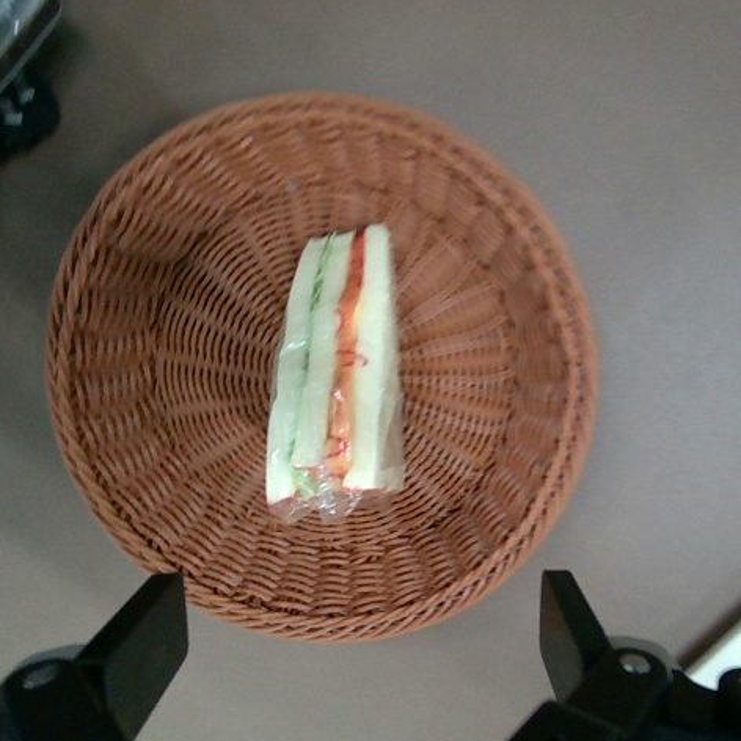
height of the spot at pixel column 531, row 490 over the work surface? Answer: 4.9 cm.
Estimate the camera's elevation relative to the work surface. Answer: 36.8 cm.
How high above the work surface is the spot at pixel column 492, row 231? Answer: 3.8 cm.
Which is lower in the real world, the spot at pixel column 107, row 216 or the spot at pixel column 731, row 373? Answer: The spot at pixel column 731, row 373.
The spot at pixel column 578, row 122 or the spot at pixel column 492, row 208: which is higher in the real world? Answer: The spot at pixel column 492, row 208.
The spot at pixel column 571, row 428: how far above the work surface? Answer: 5.7 cm.
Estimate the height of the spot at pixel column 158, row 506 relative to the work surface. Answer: 3.0 cm.
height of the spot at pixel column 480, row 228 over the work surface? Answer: 3.4 cm.
